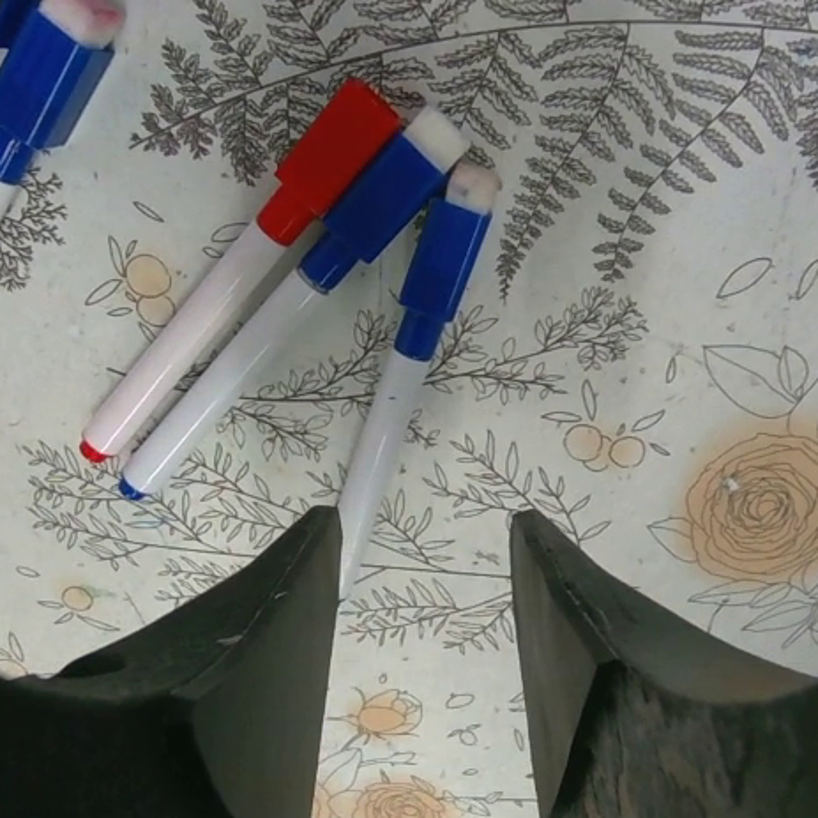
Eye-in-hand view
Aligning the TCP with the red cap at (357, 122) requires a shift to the left.
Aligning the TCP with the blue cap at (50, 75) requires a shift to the left.
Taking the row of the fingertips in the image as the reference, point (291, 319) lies above it.
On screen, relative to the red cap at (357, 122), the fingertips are lower.
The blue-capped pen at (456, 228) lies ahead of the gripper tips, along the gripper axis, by 1.7in.
